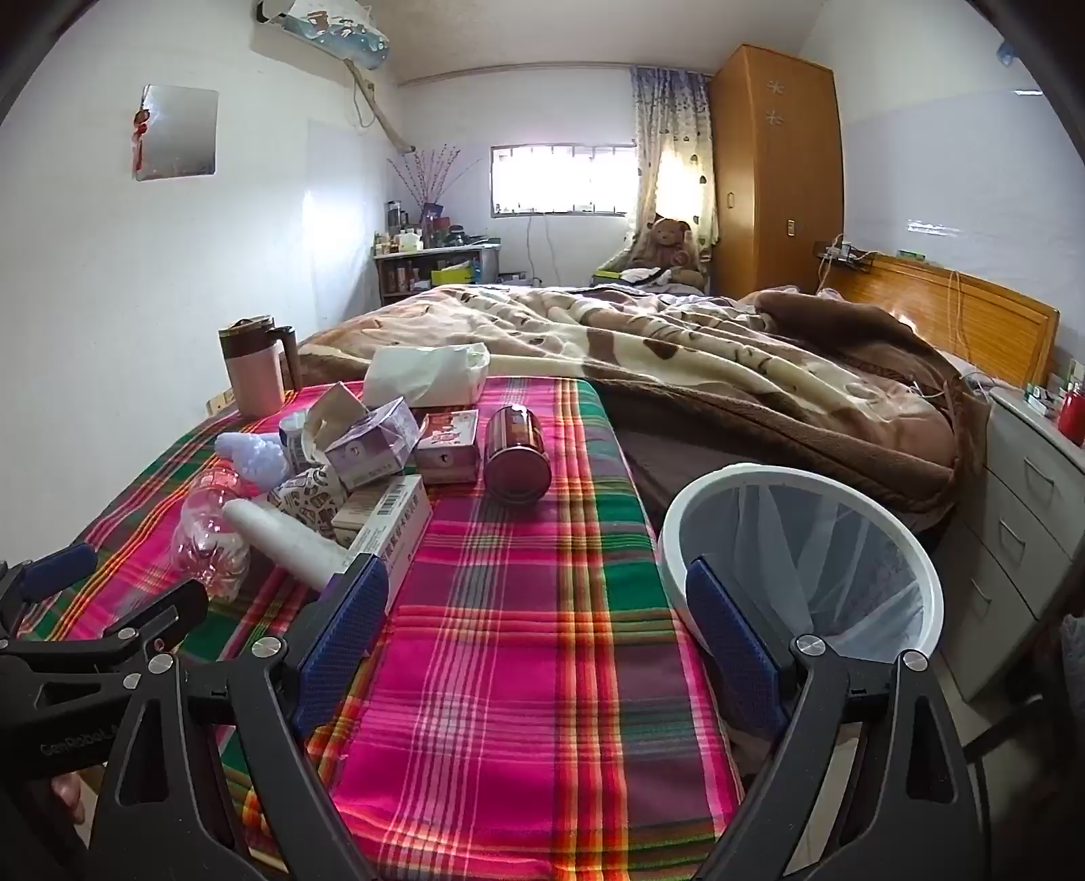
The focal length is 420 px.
Prompt: Toward the plaid cloth at pixel (525, 723), how far does the red drink can at pixel (517, 466) need to go in each camera direction: left/right, up/down, forward/back? Answer in millimetres. No need to be exact. Positive means right and down and forward.
Response: (8, 115, -141)

Prompt: Horizontally in the photo, is the path from the white bin at pixel (838, 567) to the white tissue pack at pixel (446, 374) to the right or to the left?
Response: left

Prompt: Against the white bin at pixel (838, 567) as a reference, what is the depth of the white tissue pack at pixel (446, 374) relative to the camera? Answer farther or closer.
Response: farther

